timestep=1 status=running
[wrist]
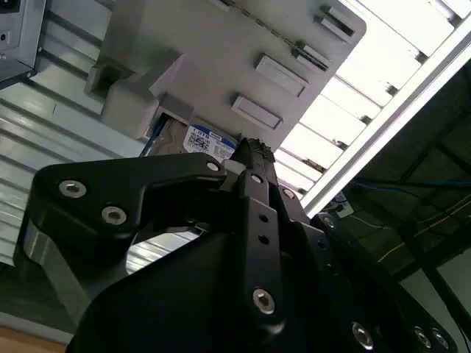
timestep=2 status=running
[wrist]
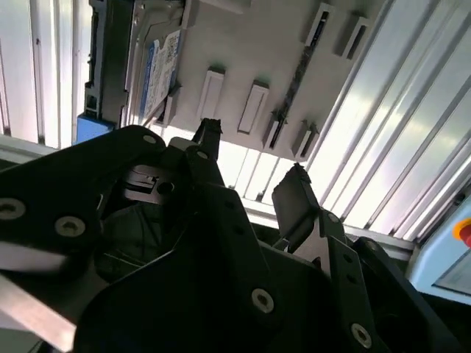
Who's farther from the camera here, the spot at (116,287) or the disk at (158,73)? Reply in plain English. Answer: The disk at (158,73) lies farther out.
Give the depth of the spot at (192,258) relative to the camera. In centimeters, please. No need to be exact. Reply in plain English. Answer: 8 centimetres from the camera.
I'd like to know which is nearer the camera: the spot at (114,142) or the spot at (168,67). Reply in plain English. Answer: Closer: the spot at (114,142)
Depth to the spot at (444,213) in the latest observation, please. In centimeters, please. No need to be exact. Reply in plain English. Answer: I'd estimate 38 centimetres.
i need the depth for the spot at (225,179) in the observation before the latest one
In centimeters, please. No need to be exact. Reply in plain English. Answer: It's 11 centimetres away.
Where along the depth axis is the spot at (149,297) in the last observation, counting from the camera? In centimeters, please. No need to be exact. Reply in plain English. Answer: Roughly 6 centimetres from the viewpoint.
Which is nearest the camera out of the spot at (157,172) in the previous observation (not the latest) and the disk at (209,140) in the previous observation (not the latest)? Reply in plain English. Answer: It looks like the spot at (157,172) in the previous observation (not the latest) is nearer.
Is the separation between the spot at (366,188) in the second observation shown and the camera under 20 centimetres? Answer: nope
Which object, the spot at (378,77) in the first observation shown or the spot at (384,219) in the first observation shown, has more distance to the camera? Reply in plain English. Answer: The spot at (384,219) in the first observation shown is the farther one.
